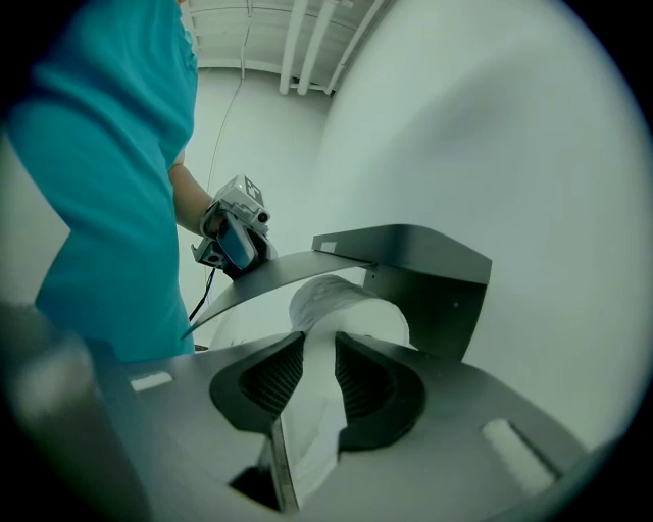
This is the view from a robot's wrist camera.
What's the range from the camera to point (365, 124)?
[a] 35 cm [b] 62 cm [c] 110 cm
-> a
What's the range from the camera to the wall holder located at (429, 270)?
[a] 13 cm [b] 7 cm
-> b
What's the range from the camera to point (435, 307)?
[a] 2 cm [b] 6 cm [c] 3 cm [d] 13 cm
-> d
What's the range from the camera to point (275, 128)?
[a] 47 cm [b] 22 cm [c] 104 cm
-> c
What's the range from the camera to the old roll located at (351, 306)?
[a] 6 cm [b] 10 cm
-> b
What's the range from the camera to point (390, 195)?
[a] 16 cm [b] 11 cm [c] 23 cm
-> c
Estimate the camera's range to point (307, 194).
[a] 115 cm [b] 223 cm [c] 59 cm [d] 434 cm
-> a
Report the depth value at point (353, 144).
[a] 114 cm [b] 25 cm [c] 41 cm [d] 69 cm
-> c
